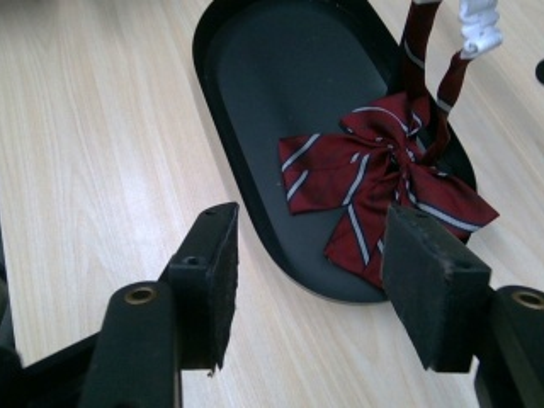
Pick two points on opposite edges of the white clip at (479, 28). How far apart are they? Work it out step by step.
Actual size: about 1.5 cm
Edges: (462, 29), (497, 28)
Size in pixels = sqrt((497 - 462)^2 + (29 - 28)^2) = 35 px
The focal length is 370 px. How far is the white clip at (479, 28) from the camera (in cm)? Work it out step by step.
Distance from the camera = focal length * actual size / size in pixels = 370 * 1.5 / 35 = 15.9 cm
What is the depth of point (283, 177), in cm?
28.8
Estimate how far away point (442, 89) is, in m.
0.188
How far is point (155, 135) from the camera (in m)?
0.320
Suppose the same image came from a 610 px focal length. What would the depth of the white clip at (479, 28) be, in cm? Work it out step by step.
Distance from the camera = focal length * actual size / size in pixels = 610 * 1.5 / 35 = 26.1 cm
